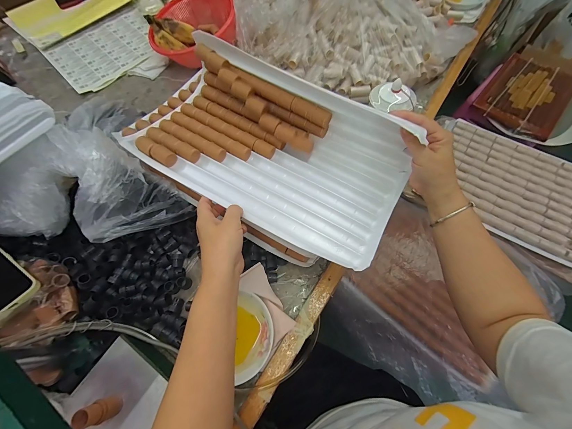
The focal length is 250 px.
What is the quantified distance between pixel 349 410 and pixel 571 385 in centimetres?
29.5

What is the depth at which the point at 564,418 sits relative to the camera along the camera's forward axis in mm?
186

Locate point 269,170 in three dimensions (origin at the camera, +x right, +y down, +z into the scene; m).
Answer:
(-0.029, -0.079, 0.442)

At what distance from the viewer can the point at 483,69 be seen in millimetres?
1301

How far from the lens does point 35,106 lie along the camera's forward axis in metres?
0.365

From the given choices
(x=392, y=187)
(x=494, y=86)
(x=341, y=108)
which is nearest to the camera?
(x=341, y=108)

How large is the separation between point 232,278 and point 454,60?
2.523 feet

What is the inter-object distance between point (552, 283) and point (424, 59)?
589mm

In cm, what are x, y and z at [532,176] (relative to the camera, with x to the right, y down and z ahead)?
(69.4, -10.6, 69.9)

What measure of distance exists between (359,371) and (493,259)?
334mm

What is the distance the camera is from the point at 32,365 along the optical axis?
0.327 meters

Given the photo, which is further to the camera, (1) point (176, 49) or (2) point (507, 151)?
(2) point (507, 151)

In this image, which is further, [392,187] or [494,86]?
[494,86]

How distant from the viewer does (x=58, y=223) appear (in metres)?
0.426

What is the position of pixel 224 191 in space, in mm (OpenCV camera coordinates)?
(-97, -37, 392)

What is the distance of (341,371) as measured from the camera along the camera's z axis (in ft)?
1.620

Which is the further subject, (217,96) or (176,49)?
(176,49)

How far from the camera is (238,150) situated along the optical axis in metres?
0.440

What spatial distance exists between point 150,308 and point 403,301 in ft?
1.896

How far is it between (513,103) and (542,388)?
100.6 centimetres

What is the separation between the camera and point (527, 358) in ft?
0.841

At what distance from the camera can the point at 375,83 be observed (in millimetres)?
575

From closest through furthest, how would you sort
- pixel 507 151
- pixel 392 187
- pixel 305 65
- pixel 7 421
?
pixel 7 421, pixel 392 187, pixel 305 65, pixel 507 151
